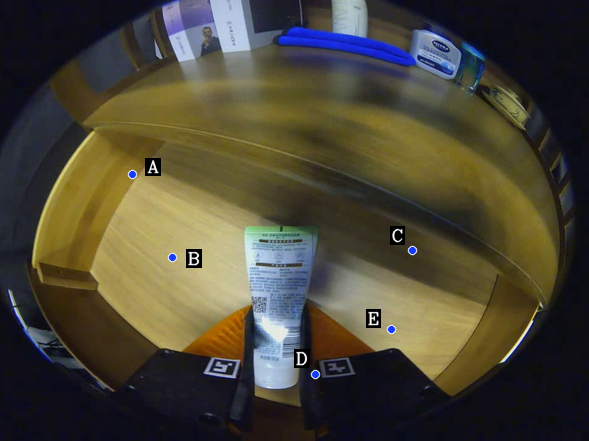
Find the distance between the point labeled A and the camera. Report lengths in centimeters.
18 cm.

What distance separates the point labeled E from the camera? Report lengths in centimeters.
15 cm.

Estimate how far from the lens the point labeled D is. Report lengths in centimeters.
5 cm.

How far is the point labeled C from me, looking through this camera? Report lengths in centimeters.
17 cm.

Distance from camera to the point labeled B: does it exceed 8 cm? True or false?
True.

